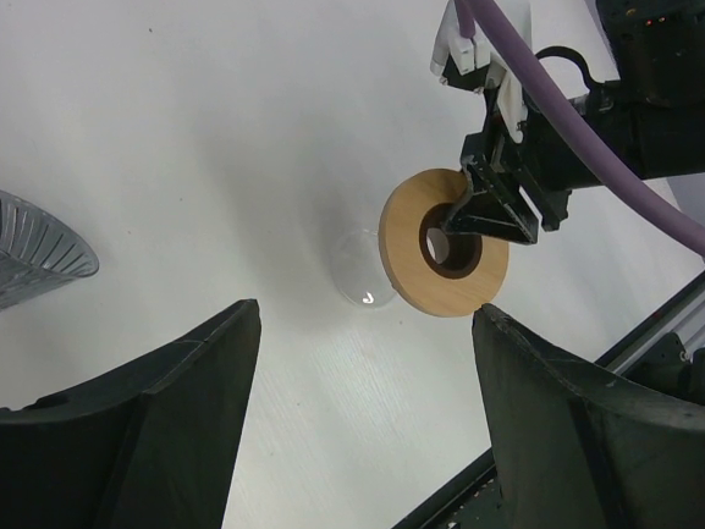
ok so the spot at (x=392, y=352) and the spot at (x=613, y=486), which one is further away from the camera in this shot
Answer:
The spot at (x=392, y=352).
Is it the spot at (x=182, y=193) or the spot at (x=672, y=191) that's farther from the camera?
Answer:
The spot at (x=672, y=191).
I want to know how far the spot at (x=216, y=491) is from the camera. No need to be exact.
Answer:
112 mm.
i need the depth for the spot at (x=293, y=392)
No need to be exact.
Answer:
454 mm.
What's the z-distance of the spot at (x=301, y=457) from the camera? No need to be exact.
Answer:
447 mm.
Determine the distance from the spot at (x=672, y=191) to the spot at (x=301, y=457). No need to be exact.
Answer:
756 mm.
